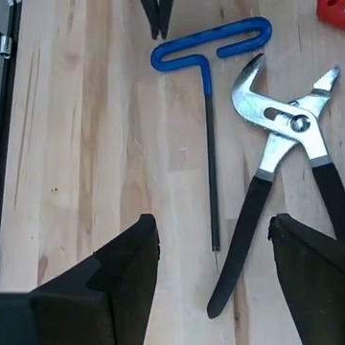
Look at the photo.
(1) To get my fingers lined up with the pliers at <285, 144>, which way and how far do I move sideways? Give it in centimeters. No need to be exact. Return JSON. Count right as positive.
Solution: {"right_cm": 6}
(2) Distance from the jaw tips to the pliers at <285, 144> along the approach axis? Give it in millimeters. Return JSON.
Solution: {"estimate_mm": 115}
